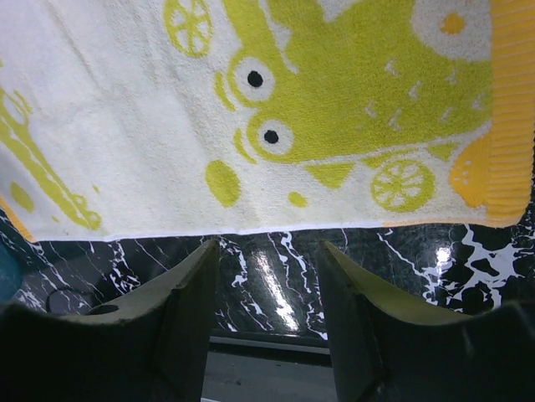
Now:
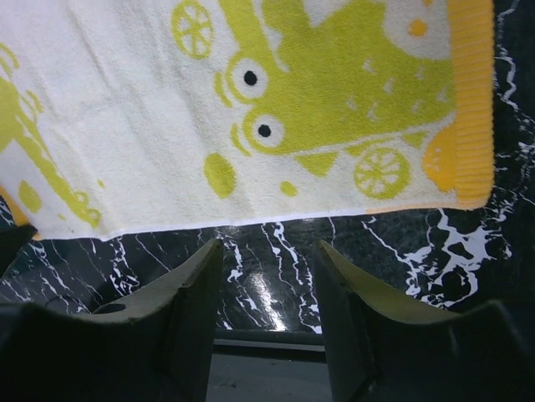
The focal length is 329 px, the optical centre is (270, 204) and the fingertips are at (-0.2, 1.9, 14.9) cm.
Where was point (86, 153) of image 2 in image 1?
[79, 157]
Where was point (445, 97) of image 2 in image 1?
[481, 104]
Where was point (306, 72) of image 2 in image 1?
[318, 74]
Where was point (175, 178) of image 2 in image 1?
[174, 185]
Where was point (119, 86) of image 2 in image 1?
[110, 86]
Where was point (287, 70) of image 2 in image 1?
[296, 71]
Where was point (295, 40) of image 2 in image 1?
[306, 37]
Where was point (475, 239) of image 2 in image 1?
[502, 256]
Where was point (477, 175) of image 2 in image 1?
[512, 191]
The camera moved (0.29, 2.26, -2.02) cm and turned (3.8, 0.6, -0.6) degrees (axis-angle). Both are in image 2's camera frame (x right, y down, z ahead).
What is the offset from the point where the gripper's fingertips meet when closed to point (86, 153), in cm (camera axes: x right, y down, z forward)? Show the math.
Same point in image 1: (79, 157)
Lens distortion: small
Without the rotation = (79, 157) rotated by (-3.8, -0.6, 0.6) degrees = (76, 177)
Disparity in y = 177 - 153 = 24 px
Pixels from centre = 177 - 204 = -27 px
Depth = (focal length × move down - pixels from centre × move ahead) / disparity = (329 × 2.26 - (-27) × (-2.02)) / 24 = (743.54 - 54.54) / 24 = 689 / 24 = 28.7 cm
Right of the camera ≈ -16.2 cm
Down from the camera ≈ -4.5 cm
Offset = (right, down, depth) - fingertips = (-16.2, -4.5, 28.7) - (-0.2, 1.9, 14.9) = (-16.0, -6.4, 13.8) cm
Between the fingers? no
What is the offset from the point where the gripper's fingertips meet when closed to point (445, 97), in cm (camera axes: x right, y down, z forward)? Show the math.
Same point in image 1: (481, 104)
Lens distortion: small
Without the rotation = (481, 104) rotated by (-3.8, -0.6, 0.6) degrees = (473, 130)
Disparity in y = 130 - 97 = 33 px
Pixels from centre = 130 - 204 = -74 px
Depth = (focal length × move down - pixels from centre × move ahead) / disparity = (329 × 2.26 - (-74) × (-2.02)) / 33 = (743.54 - 149.48) / 33 = 594.06 / 33 = 18.0 cm
Right of the camera = (x - centre x) × depth / focal length = (445 - 270) × 18.0 / 329 = 9.6 cm
Down from the camera = (y - centre y) × depth / focal length = (97 - 204) × 18.0 / 329 = -5.9 cm
Offset = (right, down, depth) - fingertips = (9.6, -5.9, 18.0) - (-0.2, 1.9, 14.9) = (9.8, -7.8, 3.1) cm
Between the fingers? no
